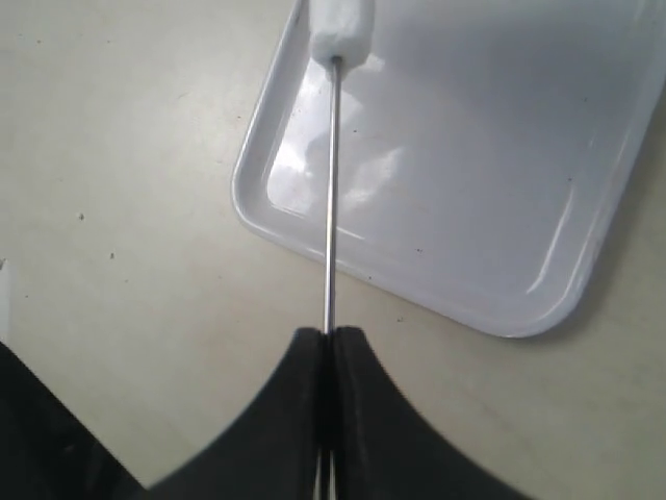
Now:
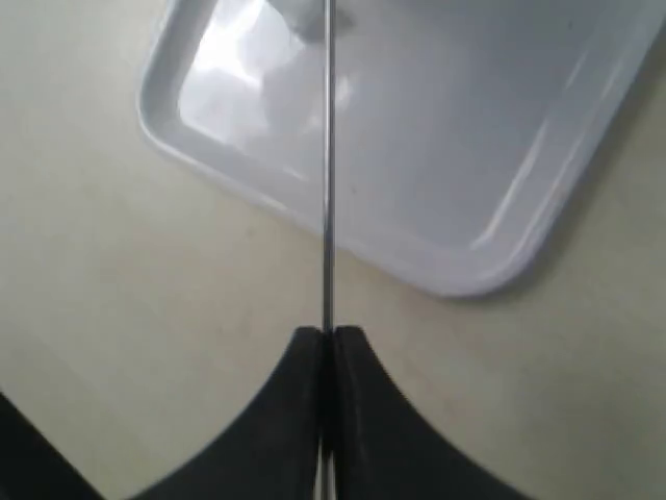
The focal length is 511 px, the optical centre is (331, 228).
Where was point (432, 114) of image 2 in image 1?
[480, 183]
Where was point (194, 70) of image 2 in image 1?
[278, 160]
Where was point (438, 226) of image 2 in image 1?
[494, 277]
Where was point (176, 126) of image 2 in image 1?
[264, 208]
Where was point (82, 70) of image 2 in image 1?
[186, 169]
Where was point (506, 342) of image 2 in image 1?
[565, 376]
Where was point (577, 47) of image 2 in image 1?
[597, 122]
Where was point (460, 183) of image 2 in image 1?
[510, 239]
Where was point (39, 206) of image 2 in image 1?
[149, 282]
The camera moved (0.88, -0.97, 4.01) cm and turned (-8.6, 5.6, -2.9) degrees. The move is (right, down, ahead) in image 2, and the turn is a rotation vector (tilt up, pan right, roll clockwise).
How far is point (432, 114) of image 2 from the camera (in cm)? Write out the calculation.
Match in image 1: (480, 183)
Lens distortion: small
Corrected for the turn = (480, 183) rotated by (8.6, -5.6, 2.9) degrees = (434, 113)
Shift in x = 434 - 432 = 2 px, too small to triangulate
Estimated depth ≈ 20.0 cm
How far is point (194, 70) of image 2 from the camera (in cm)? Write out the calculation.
Match in image 1: (278, 160)
Lens distortion: small
Corrected for the turn = (278, 160) rotated by (8.6, -5.6, 2.9) degrees = (230, 74)
Shift in x = 230 - 194 = 36 px
Pixels from centre = 230 - 331 = -101 px
Depth = (focal length * move right - pixels from centre * move ahead) / shift = (511 * 0.88 - (-101) * 4.01) / 36 = (449.68 - (-405.01)) / 36 = 854.69 / 36 = 23.7 cm
